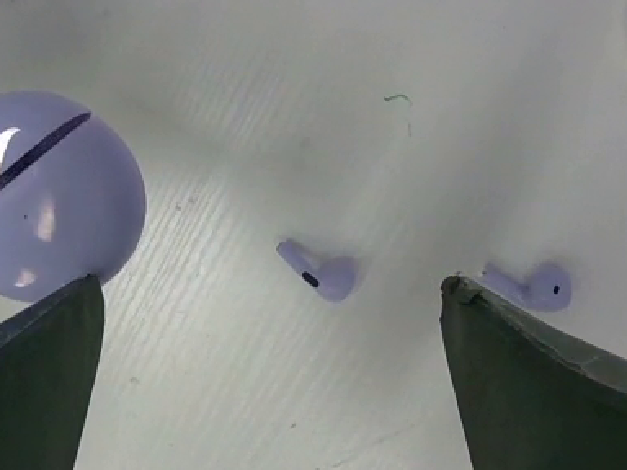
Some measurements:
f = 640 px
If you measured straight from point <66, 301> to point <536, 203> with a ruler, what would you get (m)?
0.177 metres.
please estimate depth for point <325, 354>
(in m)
0.256 metres.
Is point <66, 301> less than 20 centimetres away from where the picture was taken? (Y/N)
Y.
